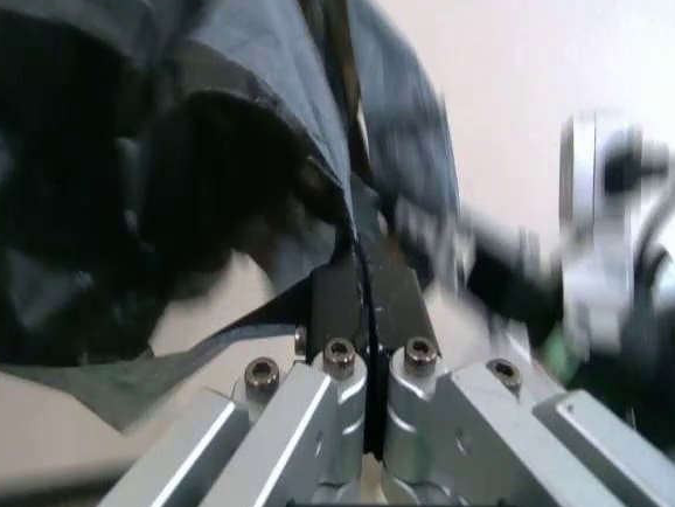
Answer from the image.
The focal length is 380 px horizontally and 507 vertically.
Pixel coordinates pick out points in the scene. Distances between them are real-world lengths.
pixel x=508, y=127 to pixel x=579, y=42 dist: 8 inches
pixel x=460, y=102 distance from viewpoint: 28 inches
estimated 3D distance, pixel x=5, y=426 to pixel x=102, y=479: 7 inches
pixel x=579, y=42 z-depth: 32 inches
